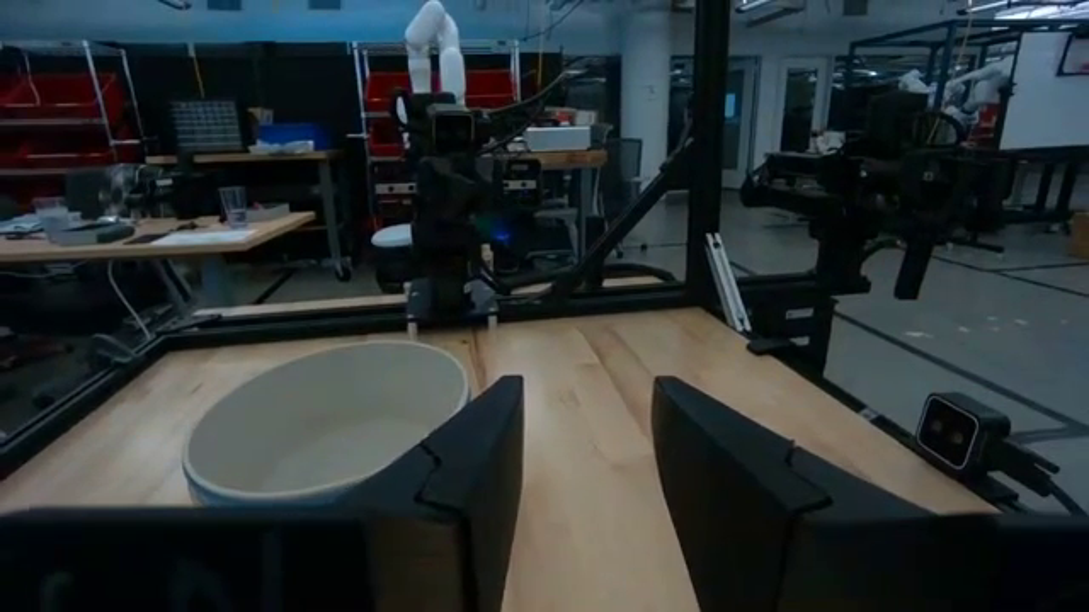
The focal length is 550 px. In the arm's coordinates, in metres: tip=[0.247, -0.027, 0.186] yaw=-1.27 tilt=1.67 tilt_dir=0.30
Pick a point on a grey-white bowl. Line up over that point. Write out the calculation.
Grey-white bowl: at (308, 430)
Where the gripper would land: below the picture
Offset right in the picture: about -0.196 m
Offset up in the picture: about 0.276 m
Picture right, in the arm's axes = (cos(yaw), sin(yaw)) = (cos(-1.27), sin(-1.27)) = (0.296, -0.955)
Picture up, in the arm's axes = (-sin(yaw), cos(yaw)) = (0.955, 0.296)
Move = offset right * picture right + offset up * picture up = -0.196 * (0.296, -0.955) + 0.276 * (0.955, 0.296) = (0.206, 0.269) m
Goal = tip + move = (0.247, -0.027) + (0.206, 0.269) = (0.453, 0.242) m
Distance to move = sqrt(0.206^2 + 0.269^2) = 0.339 m
Already lined up (within 0.02 m)? 0.339 >= 0.02, so no
